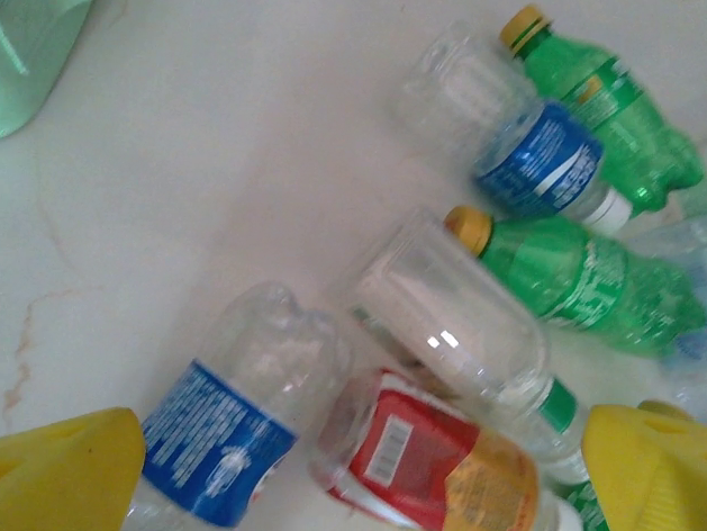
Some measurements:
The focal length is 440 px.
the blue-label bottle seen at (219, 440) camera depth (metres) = 0.16
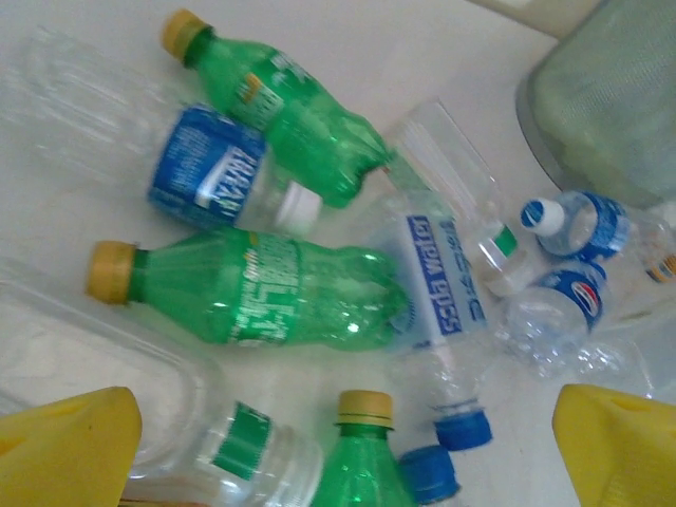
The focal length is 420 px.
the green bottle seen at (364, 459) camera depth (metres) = 0.21
